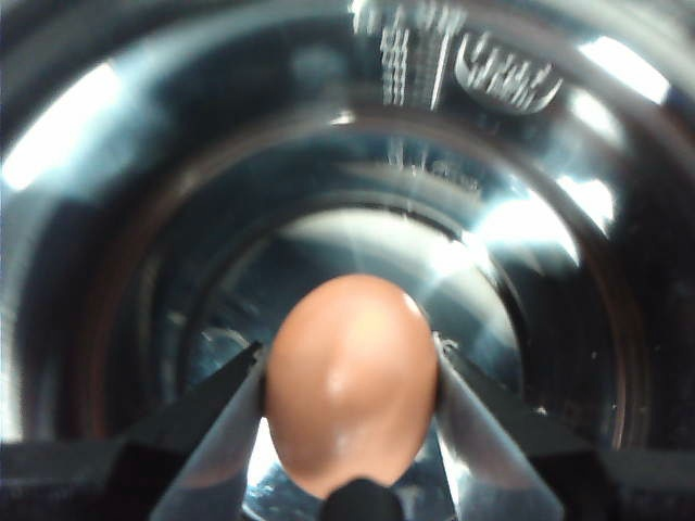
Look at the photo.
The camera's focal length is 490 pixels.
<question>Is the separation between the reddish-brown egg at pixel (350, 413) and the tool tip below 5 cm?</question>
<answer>Yes.</answer>
